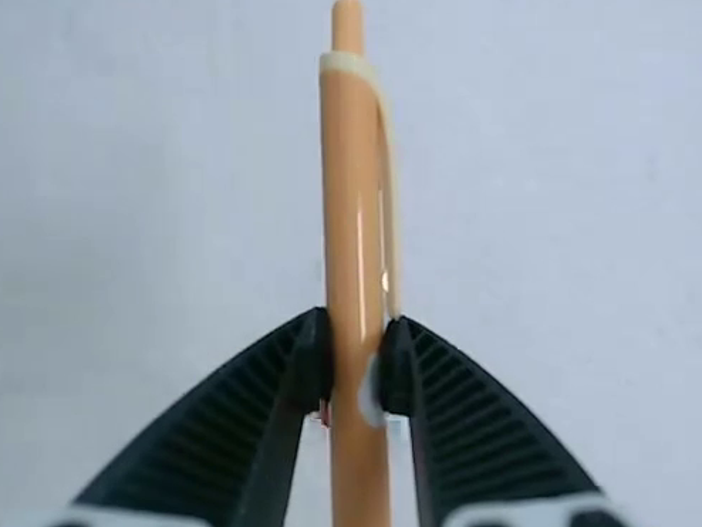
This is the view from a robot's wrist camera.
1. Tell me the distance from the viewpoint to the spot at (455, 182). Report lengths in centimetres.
About 29.4cm.
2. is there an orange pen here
Yep.
